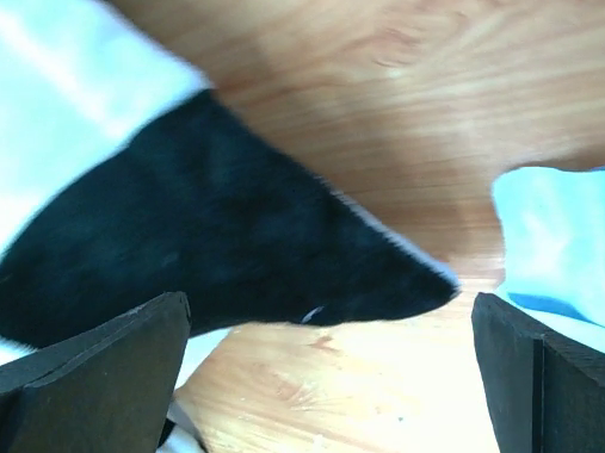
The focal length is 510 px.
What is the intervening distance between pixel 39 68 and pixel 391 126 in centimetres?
15.2

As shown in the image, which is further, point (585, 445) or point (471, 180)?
point (471, 180)

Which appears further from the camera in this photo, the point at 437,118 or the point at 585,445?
the point at 437,118

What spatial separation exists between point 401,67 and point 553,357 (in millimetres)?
160

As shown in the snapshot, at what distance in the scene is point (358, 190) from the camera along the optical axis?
0.259 meters

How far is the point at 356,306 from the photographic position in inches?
8.19

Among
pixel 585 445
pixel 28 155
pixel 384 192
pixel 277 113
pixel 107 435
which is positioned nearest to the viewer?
pixel 585 445

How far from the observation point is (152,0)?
308 mm

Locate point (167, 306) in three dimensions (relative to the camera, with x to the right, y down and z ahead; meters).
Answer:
(-0.035, 0.021, 0.138)

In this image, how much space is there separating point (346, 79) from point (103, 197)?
11.9 cm

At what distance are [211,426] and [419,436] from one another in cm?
22.9

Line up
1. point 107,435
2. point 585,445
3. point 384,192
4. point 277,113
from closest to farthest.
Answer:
point 585,445 < point 107,435 < point 384,192 < point 277,113

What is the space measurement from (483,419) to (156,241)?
0.187 meters

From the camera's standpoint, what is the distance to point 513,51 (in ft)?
0.616

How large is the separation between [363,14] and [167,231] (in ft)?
0.407

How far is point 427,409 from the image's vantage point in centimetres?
28.2

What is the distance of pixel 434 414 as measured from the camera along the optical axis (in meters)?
0.280

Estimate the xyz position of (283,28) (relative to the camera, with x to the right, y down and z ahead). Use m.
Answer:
(-0.009, -0.097, 0.254)

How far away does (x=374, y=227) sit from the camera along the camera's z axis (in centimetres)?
20.1

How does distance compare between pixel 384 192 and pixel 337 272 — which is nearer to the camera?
pixel 337 272

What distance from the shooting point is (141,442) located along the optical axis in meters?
0.120

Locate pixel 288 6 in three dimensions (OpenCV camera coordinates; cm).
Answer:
(-0.6, -10.5, 24.8)

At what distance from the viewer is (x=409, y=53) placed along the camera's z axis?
0.706ft
